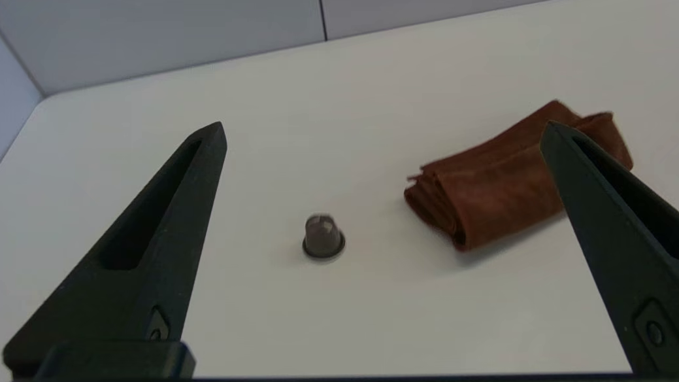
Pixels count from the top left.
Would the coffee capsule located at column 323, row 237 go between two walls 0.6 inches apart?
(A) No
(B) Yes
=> A
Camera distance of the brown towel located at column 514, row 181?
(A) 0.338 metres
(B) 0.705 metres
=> A
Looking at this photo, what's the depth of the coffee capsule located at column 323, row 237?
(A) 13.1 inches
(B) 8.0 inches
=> A
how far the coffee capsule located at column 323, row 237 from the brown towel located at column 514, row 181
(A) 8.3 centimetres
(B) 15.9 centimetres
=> B
